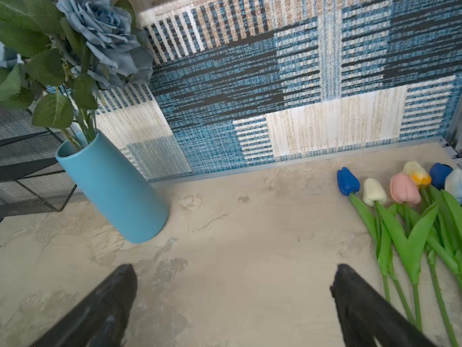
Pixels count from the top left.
Which side of the cylindrical blue vase seen at (x=114, y=188) do I put my fingers on to slide it farther from the gripper, left or right, in the camera view? -> right
Coming at the dusty-blue roses seen at (x=99, y=22) from the side opposite the gripper: is that from the right or left in the image? -> left
To close the sideways distance to the dusty-blue roses seen at (x=99, y=22), should the arm shift left or right as seen by the wrist camera? -> left
Should someone push the cylindrical blue vase seen at (x=114, y=188) leftward, as the camera sees it, to bring it within the gripper's reach? -> no
